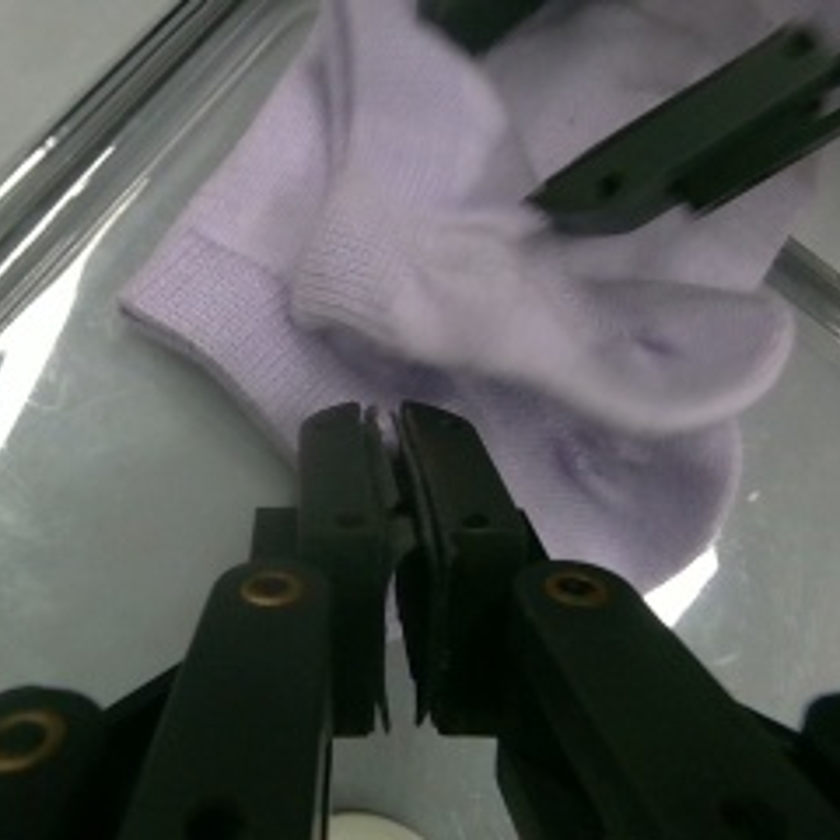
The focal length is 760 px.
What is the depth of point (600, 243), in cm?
10.8
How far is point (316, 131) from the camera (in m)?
0.113
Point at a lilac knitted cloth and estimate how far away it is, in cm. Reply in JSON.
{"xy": [355, 278], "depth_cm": 10.1}
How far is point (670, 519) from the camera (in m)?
0.108
